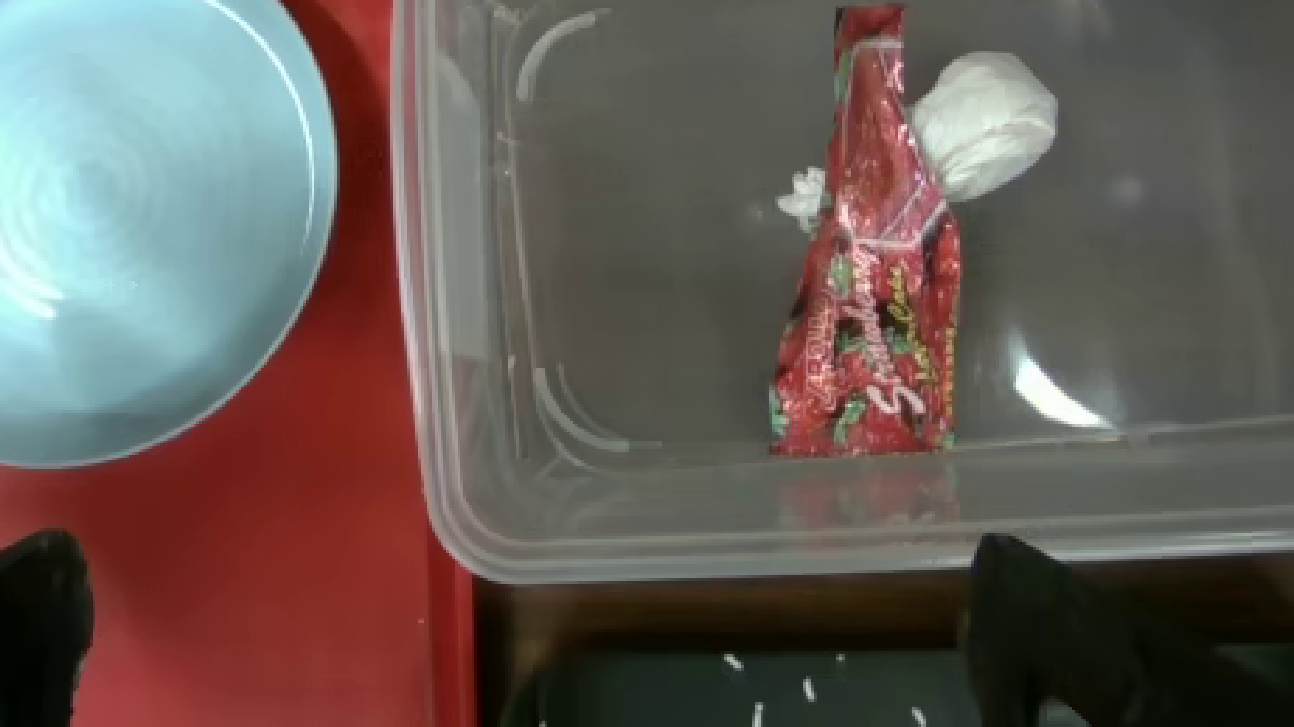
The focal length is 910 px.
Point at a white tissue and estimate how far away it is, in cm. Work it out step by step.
Position in the image: (986, 116)
Endpoints: (932, 169), (1033, 75)
Size in the image = sqrt((1033 - 932)^2 + (169 - 75)^2) = 138 px
True size: about 4.2 cm
Depth = focal length * true size / size in the image = 910 * 4.2 / 138 = 27.7 cm
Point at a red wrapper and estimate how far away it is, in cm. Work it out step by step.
Position in the image: (865, 366)
Endpoints: (860, 452), (877, 6)
Size in the image = sqrt((877 - 860)^2 + (452 - 6)^2) = 446 px
True size: about 13.2 cm
Depth = focal length * true size / size in the image = 910 * 13.2 / 446 = 26.9 cm
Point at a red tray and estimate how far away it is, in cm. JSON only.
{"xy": [273, 576], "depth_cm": 29.4}
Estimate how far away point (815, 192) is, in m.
0.287
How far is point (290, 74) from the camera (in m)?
0.308
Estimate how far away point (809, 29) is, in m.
0.309
